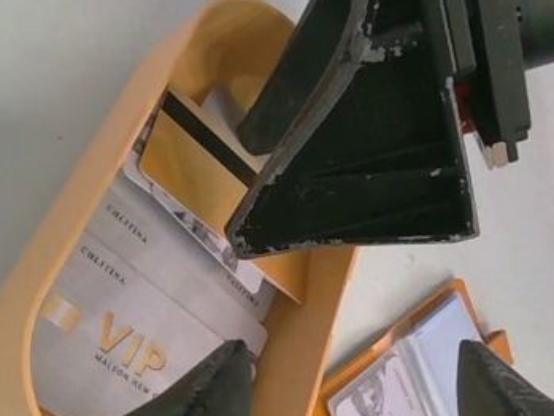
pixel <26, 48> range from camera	0.25 meters
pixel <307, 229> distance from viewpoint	0.22 meters
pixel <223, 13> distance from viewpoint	0.26 meters
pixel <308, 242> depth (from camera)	0.22 meters
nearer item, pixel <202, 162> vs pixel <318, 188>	pixel <318, 188>
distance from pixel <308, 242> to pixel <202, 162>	0.07 meters
